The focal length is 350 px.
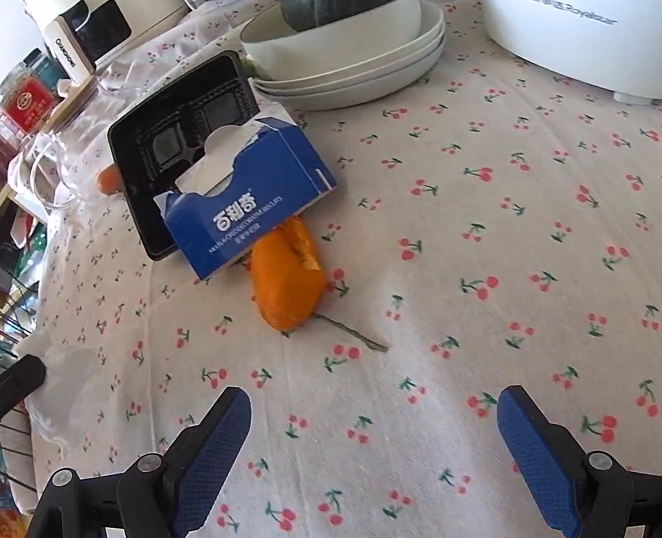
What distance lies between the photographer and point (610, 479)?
0.049 m

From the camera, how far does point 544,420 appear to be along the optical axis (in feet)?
0.255

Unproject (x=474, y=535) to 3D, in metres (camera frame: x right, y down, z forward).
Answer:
(0.055, 0.108, 0.101)

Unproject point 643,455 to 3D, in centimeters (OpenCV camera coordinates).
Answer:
(12.9, 7.7, 8.4)

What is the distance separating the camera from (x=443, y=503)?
0.378ft

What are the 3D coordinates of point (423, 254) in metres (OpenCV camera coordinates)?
(0.046, -0.008, 0.171)

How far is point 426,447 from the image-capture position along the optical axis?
0.428ft

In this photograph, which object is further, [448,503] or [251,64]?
[251,64]

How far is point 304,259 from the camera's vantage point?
0.602 feet

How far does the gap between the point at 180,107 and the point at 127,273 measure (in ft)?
0.465

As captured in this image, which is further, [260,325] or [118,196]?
[118,196]

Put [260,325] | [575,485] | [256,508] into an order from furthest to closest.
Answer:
[260,325] → [256,508] → [575,485]

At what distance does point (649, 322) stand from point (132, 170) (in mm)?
331

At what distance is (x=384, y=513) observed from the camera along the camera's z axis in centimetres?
12.2

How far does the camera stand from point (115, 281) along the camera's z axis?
0.866 feet

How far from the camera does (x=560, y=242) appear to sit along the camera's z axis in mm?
148

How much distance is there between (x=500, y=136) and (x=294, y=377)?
0.632 feet

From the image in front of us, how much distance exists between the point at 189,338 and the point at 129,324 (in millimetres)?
70

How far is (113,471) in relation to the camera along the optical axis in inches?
7.05

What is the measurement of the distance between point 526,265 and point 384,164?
10.8 centimetres

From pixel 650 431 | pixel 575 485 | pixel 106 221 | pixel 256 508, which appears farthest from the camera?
pixel 106 221

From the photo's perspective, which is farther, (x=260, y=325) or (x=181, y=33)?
(x=181, y=33)

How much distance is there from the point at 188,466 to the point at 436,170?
7.55 inches
